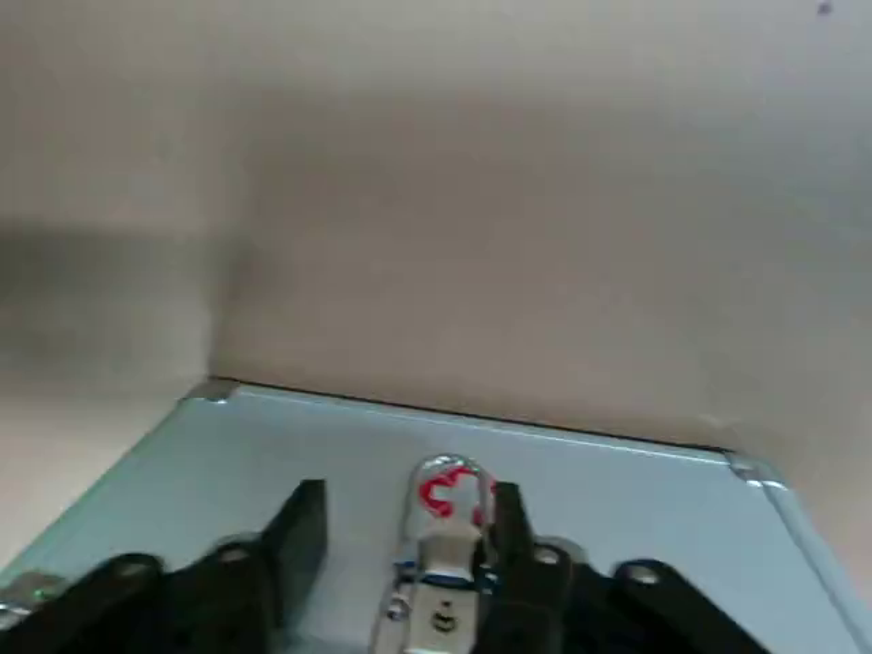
From the hand's current position, the red-marked latch seen at <450, 496> is to the right.
By my estimate, the red-marked latch seen at <450, 496> is 17.2 centimeters from the camera.
